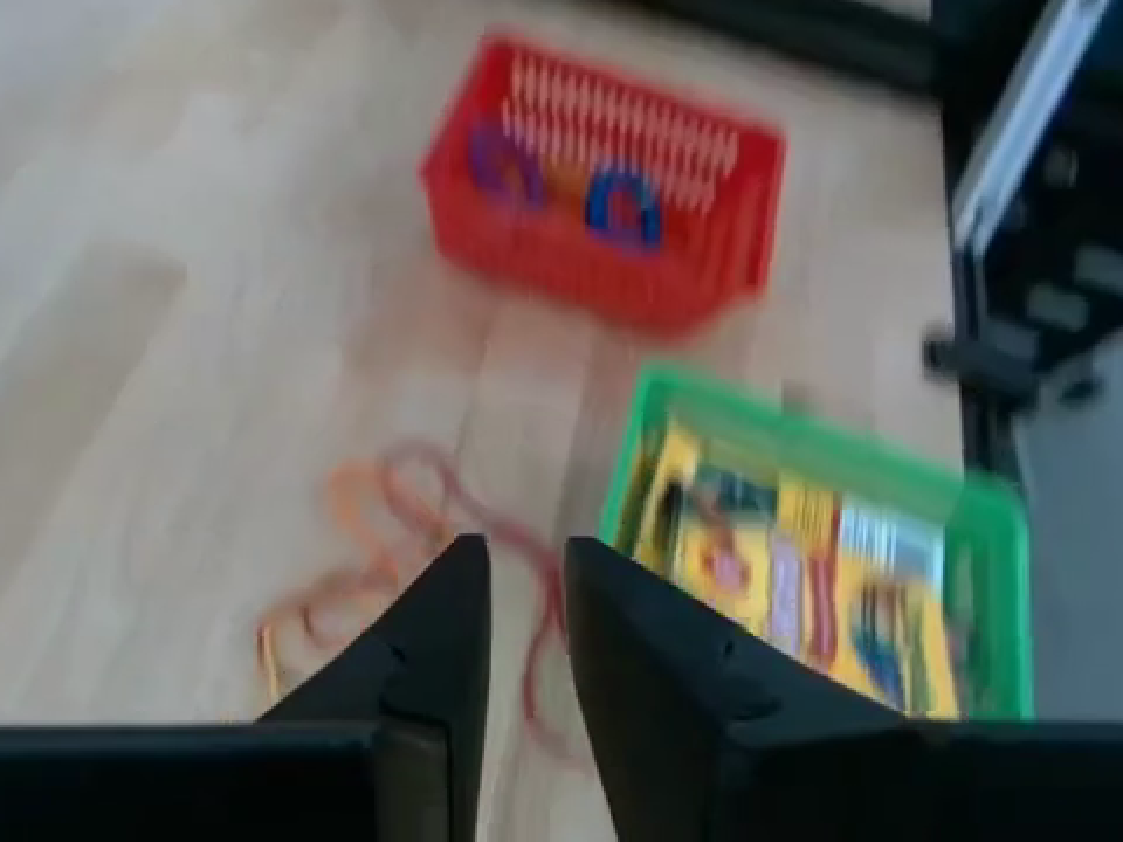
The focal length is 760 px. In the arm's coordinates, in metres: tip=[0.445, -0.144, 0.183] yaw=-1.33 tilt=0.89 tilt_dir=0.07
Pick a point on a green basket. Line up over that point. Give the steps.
Green basket: pixel (831, 457)
Going straight down, the gripper lands at: (387, 738)
Error right in the picture ≈ 0.157 m
Error up in the picture ≈ 0.094 m
Picture right, in the arm's axes = (cos(yaw), sin(yaw)) = (cos(-1.33), sin(-1.33)) = (0.238, -0.971)
Picture up, in the arm's axes = (-sin(yaw), cos(yaw)) = (0.971, 0.238)
Move = error right × picture right + error up × picture up = 0.157 × (0.238, -0.971) + 0.094 × (0.971, 0.238) = (0.129, -0.130) m
Goal = tip + move = (0.445, -0.144) + (0.129, -0.130) = (0.574, -0.274) m
Distance to move = √(0.129² + (-0.130)²) = 0.183 m
Lined up already (within 0.02 m)? 0.183 ≥ 0.02, so no
